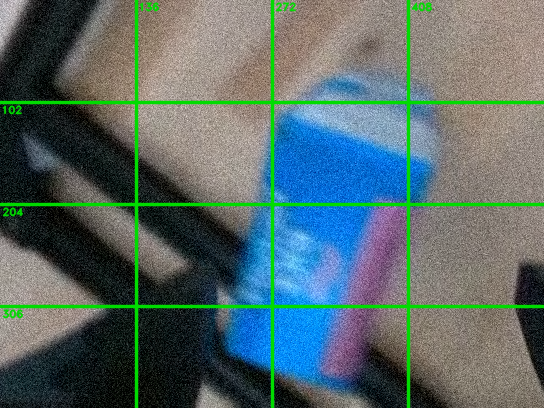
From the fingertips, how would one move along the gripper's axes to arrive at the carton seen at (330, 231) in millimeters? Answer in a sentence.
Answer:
The move is 9 millimeters left, 0 millimeters up and 28 millimeters forward.
